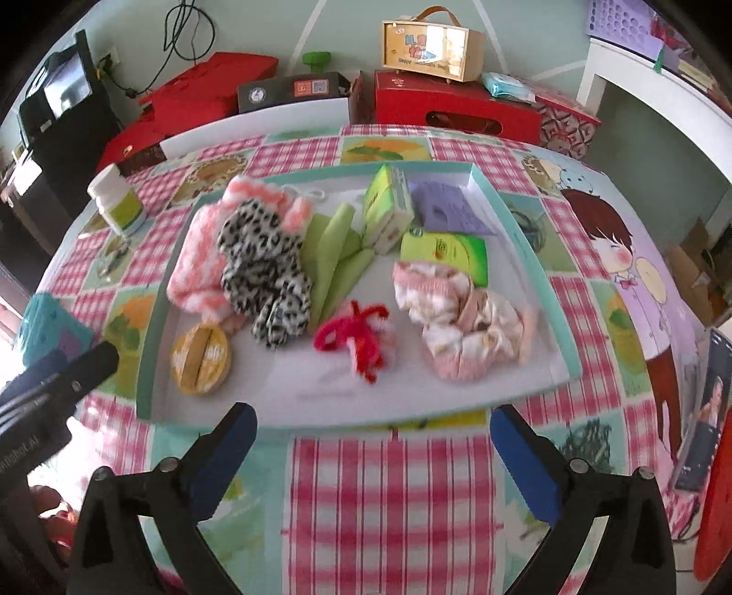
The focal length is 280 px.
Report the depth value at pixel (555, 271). Roughly 21.1 cm.
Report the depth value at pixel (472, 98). Roughly 36.3 cm.
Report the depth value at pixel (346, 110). Roughly 36.7 cm.
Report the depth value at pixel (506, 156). Roughly 30.7 cm.
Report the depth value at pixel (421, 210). Roughly 20.7 cm.
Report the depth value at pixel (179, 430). Roughly 15.2 cm.
